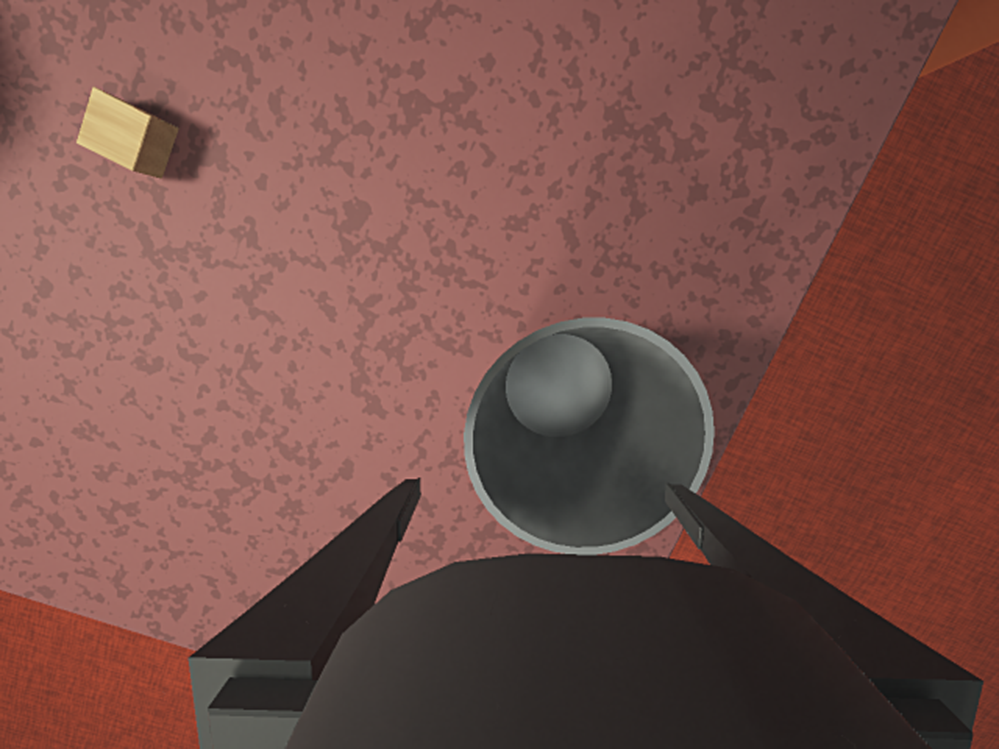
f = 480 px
[request] Tell me the horizontal and vertical moves to align the end effector with the block.
A. right: 171 mm, up: 121 mm
B. left: 171 mm, down: 121 mm
C. right: 171 mm, down: 121 mm
D. left: 171 mm, up: 121 mm
[reply] D
[request] what's the in-plane offset to the point at (60, 536) from the tool tip's line
A. right: 254 mm, down: 75 mm
B. left: 254 mm, down: 75 mm
C. left: 254 mm, up: 75 mm
D. right: 254 mm, up: 75 mm
[reply] B
[request] Report the horizontal and vertical correction that brings the gripper in line with the point at (223, 550).
A. left: 166 mm, up: 84 mm
B. left: 166 mm, down: 84 mm
C. right: 166 mm, down: 84 mm
D. right: 166 mm, up: 84 mm
[reply] B
[request] From the tips of the fingers, how far is it to the cup?
A. 209 mm
B. 49 mm
C. 101 mm
[reply] C
[request] How far must I push the gripper forward so the fingertips line up with the block?
A. 78 mm
B. 380 mm
C. 224 mm
D. 132 mm
[reply] A
[request] How far off is the point at (35, 19) from the hand's fingertips?
A. 135 mm
B. 29 mm
C. 293 mm
D. 62 mm
[reply] C
